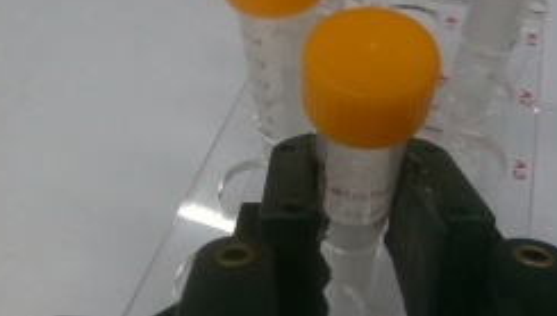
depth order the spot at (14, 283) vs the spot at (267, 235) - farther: The spot at (14, 283)
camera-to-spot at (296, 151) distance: 9.4 cm
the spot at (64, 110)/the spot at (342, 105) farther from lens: The spot at (64, 110)
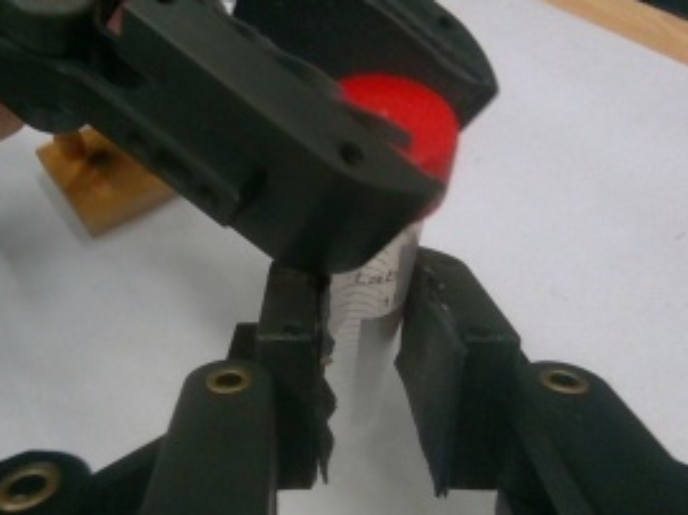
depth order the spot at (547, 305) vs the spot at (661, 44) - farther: The spot at (661, 44)
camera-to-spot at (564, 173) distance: 31.7 cm
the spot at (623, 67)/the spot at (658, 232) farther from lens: The spot at (623, 67)
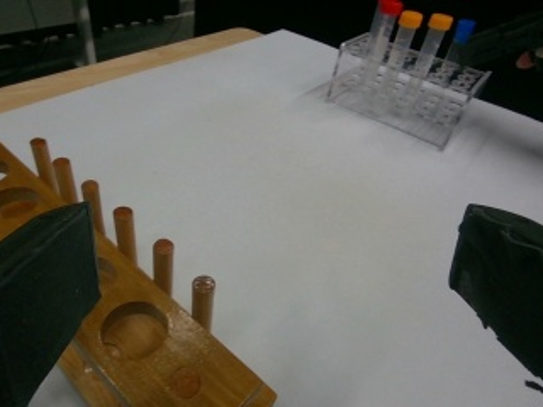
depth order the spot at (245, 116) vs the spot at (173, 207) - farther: The spot at (245, 116)
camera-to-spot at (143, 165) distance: 33.1 cm
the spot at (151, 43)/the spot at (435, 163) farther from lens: The spot at (151, 43)
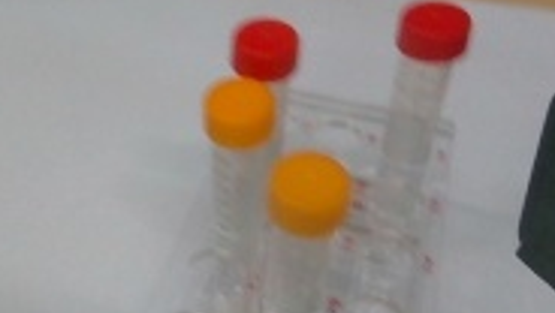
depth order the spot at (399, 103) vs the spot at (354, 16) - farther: The spot at (354, 16)
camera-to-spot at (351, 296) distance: 21.2 cm
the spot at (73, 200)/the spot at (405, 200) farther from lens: The spot at (73, 200)
